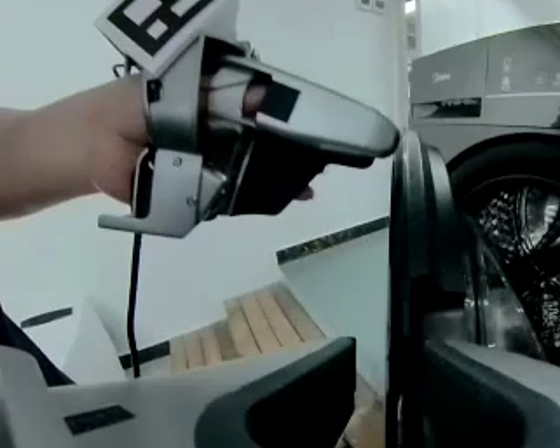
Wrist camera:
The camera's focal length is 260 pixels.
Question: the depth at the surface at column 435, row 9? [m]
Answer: I'd estimate 1.24 m.

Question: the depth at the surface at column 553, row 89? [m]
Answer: I'd estimate 0.16 m.

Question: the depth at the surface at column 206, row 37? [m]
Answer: I'd estimate 0.12 m.

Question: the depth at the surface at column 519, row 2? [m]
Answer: I'd estimate 1.42 m.

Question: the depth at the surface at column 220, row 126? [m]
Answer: I'd estimate 0.15 m.

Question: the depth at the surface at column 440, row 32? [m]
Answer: I'd estimate 1.31 m.

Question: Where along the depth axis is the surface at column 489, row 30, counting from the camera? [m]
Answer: It's roughly 1.44 m from the lens.

